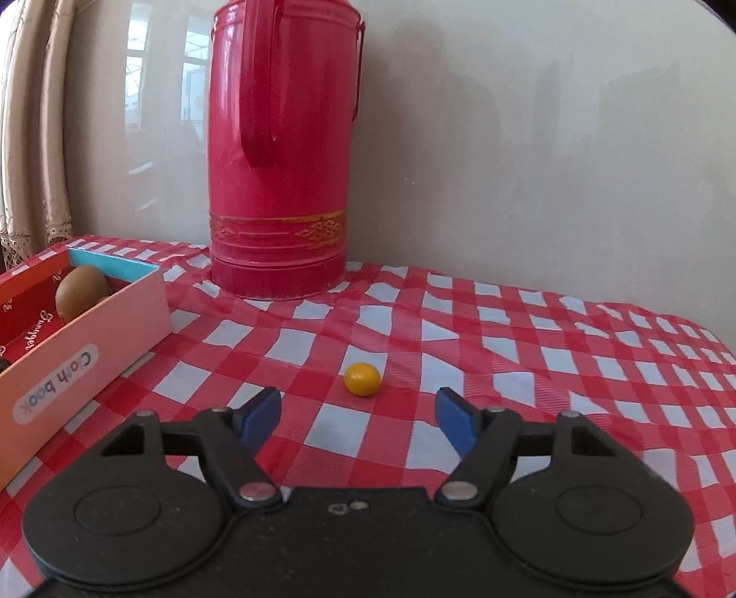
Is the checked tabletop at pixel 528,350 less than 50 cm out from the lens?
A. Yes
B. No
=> A
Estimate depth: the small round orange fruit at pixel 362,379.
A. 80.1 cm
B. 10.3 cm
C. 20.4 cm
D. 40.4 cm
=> C
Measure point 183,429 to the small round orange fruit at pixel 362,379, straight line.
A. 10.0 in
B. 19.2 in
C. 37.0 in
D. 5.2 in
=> D
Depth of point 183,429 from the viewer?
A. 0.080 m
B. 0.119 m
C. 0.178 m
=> A
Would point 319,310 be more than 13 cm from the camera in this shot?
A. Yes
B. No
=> A
